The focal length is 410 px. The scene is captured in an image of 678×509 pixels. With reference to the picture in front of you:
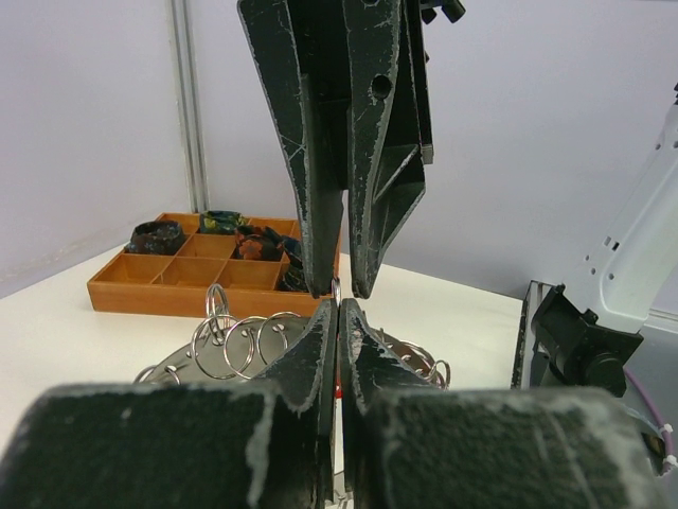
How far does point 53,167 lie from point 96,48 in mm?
208

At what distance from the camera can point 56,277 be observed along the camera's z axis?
2.154 feet

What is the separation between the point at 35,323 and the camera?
1.823 feet

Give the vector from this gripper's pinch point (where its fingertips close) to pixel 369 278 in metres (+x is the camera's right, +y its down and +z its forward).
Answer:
(0.012, -0.010, 0.011)

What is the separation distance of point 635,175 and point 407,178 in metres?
0.572

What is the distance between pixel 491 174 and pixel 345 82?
56.9 centimetres

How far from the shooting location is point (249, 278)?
643mm

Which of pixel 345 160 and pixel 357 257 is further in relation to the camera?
pixel 345 160

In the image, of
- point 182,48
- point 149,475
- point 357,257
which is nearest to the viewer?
point 149,475

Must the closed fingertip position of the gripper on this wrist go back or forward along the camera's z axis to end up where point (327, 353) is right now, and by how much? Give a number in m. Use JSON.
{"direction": "back", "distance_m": 0.054}

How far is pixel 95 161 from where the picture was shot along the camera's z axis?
713mm

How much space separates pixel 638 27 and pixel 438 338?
19.40 inches

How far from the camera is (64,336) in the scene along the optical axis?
535mm

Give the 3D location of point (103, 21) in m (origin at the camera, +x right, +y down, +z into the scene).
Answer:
(-0.396, -0.379, 0.669)

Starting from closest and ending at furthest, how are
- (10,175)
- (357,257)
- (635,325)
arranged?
(357,257), (635,325), (10,175)

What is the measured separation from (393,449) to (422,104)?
7.67 inches

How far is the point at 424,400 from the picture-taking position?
0.033 meters

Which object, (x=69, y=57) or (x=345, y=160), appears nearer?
(x=345, y=160)

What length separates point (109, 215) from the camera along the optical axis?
0.765 m

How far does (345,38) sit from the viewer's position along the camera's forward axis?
16.6 centimetres

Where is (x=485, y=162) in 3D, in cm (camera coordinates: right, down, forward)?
(23.2, -15.1, 68.3)

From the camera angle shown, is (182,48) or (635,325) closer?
(635,325)

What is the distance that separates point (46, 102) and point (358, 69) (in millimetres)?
671

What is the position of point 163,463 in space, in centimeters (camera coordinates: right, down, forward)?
(-1.3, 1.5, 3.0)

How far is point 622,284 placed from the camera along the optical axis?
0.352 metres

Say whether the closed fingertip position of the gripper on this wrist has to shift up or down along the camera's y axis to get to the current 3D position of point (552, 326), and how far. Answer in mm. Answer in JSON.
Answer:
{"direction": "down", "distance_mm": 52}

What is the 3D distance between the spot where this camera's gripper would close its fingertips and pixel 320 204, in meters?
0.046
